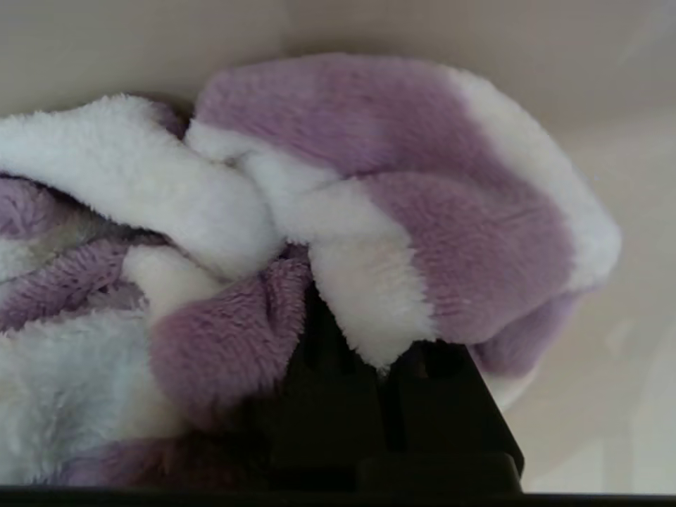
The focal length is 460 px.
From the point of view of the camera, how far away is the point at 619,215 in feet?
0.51

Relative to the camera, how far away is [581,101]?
149 mm

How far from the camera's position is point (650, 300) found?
16.0 cm

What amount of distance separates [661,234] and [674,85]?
4.8 cm

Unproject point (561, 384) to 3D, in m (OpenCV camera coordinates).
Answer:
(0.080, 0.047, 0.166)

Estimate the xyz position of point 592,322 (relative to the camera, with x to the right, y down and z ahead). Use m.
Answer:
(0.089, 0.024, 0.162)

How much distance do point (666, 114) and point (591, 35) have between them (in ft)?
0.12

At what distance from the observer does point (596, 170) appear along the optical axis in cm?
15.3

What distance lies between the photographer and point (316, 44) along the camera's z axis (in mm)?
136

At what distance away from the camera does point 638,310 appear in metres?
0.16

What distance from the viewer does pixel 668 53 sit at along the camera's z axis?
0.475ft

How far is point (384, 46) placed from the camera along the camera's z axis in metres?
0.14

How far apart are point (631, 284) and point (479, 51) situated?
9.4 centimetres

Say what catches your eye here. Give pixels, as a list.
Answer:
- purple-and-white striped towel [422, 210]

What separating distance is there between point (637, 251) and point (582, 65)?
0.07m
